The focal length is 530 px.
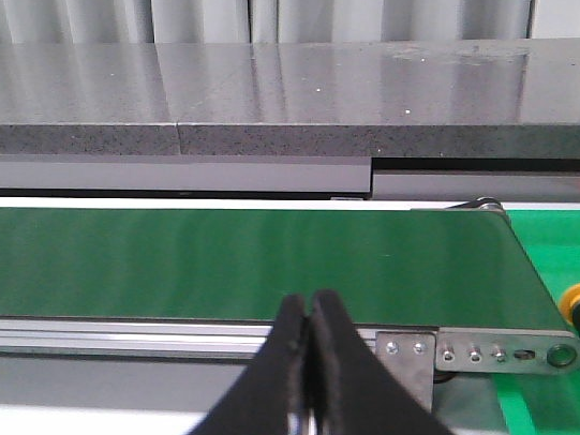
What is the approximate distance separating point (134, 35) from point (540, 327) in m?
1.20

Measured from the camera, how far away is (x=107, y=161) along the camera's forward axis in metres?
0.65

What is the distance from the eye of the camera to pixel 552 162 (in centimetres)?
59.0

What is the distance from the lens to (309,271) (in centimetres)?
36.5

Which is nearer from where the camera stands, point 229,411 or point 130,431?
point 229,411

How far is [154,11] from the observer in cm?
121.9

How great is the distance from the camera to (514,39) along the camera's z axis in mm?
1115

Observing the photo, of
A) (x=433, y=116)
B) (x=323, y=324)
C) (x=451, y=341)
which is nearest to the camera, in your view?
(x=323, y=324)

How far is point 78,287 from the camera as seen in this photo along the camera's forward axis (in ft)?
1.18

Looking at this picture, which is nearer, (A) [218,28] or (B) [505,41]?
(B) [505,41]

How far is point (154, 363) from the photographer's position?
39.6 cm

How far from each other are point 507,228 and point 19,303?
348mm

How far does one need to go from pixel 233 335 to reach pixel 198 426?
255 mm

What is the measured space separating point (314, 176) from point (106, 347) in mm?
351

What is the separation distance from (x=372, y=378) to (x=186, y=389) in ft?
1.05

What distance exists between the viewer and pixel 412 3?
1176 mm

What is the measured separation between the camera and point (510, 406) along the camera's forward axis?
30.4 cm

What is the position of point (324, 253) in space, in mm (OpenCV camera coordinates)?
(25, 26, 385)

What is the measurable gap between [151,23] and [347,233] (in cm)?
105.6

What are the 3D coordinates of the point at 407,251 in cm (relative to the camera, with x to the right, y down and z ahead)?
(8.6, 2.4, 38.3)

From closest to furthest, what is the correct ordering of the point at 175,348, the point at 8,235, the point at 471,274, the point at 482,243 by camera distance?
the point at 175,348, the point at 471,274, the point at 482,243, the point at 8,235

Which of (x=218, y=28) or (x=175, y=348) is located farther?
(x=218, y=28)

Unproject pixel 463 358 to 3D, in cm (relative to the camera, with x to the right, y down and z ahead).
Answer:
(9.9, 8.0, 30.4)
